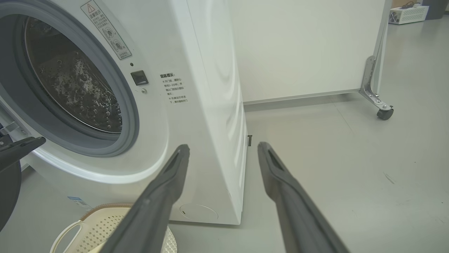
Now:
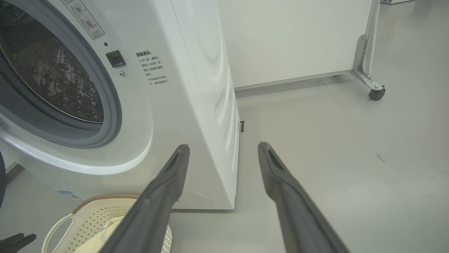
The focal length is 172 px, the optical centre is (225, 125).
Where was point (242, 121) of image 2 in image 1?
[249, 135]
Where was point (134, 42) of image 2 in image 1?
[160, 65]
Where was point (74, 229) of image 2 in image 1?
[81, 236]
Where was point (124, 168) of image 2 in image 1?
[135, 178]
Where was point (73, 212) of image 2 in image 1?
[82, 219]
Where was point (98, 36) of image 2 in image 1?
[125, 57]
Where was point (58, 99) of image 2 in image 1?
[74, 108]
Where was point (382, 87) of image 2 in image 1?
[390, 107]
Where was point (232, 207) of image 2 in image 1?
[238, 222]
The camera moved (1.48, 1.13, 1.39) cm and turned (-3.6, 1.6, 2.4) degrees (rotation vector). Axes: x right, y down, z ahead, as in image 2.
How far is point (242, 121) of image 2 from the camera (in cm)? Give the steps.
In image 1: (249, 135)
Lens distortion: small
Without the rotation = (249, 135) rotated by (3.6, -1.6, -2.4) degrees = (244, 123)
Shift in x = 244 - 242 = 2 px, too small to triangulate
Depth ≈ 83.5 cm
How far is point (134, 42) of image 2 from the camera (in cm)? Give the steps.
In image 1: (160, 65)
Lens distortion: small
Without the rotation = (160, 65) rotated by (3.6, -1.6, -2.4) degrees = (150, 55)
Shift in x = 150 - 134 = 16 px
Pixels from centre = 150 - 225 = -75 px
Depth = (focal length · move right - pixels from centre · move ahead) / shift = (172 · 1.48 - (-75) · 1.39) / 16 = (254.56 - (-104.25)) / 16 = 358.81 / 16 = 22.4 cm
